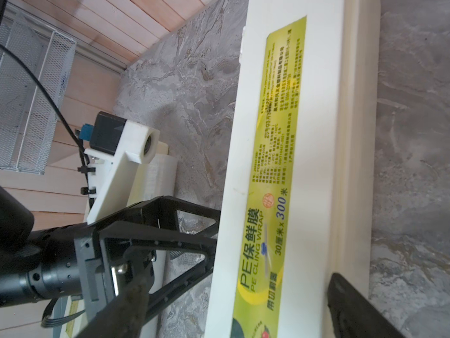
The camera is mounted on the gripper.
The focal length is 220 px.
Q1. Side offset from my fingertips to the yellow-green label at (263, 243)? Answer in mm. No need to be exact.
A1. right: 13

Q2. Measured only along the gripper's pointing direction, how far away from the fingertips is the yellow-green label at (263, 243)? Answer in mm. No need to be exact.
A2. 29

